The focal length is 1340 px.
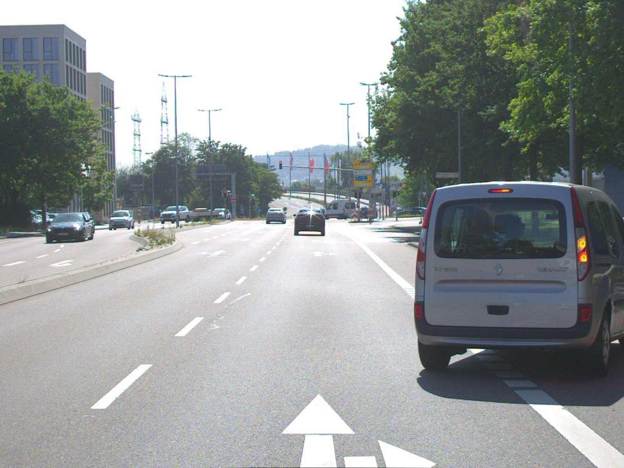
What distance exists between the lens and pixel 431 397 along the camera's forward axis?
10909 mm

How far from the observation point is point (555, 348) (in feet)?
38.0

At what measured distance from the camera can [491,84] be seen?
53.5 meters

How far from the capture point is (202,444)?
29.0ft

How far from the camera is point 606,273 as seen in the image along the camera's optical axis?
38.8ft

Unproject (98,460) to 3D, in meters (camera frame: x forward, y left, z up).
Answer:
(8.12, 1.29, -1.36)

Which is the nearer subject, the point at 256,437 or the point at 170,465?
the point at 170,465

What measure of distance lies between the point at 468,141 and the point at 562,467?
6197 cm

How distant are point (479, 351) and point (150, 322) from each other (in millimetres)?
6600

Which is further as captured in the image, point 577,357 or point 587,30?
point 587,30

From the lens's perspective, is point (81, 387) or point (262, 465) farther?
point (81, 387)

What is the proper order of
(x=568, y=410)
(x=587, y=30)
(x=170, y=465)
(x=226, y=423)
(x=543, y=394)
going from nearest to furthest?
(x=170, y=465) < (x=226, y=423) < (x=568, y=410) < (x=543, y=394) < (x=587, y=30)

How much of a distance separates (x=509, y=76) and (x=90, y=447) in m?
46.9

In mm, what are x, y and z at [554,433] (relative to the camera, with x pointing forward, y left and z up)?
(9221, -1676, -1371)

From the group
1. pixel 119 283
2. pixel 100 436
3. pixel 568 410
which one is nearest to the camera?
pixel 100 436

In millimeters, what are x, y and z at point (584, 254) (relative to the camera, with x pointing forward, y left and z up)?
(11615, -2375, -180)

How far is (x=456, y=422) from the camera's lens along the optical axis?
31.5ft

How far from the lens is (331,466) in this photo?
804 centimetres

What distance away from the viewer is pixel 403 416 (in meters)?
9.84

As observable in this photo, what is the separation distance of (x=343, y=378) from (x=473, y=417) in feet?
8.16

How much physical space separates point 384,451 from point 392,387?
3232 millimetres

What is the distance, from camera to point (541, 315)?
11.7 m

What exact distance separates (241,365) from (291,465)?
16.7 ft
